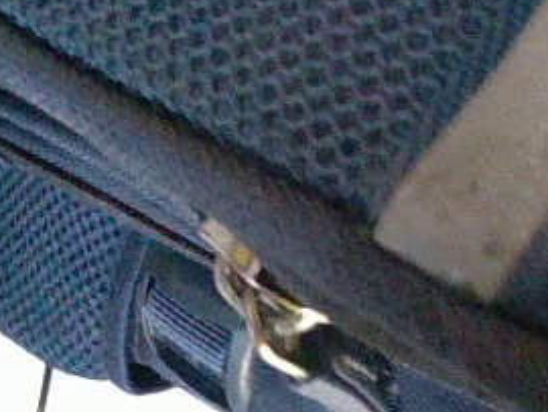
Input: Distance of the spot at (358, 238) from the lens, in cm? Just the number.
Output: 6.9
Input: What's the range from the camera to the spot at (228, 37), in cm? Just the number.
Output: 7.2
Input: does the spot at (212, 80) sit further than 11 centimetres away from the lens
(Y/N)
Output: N
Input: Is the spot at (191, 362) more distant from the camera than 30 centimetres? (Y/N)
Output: N
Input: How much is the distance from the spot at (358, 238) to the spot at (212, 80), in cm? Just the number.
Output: 1.9
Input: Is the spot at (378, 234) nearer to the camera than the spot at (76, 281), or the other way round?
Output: spot at (378, 234)
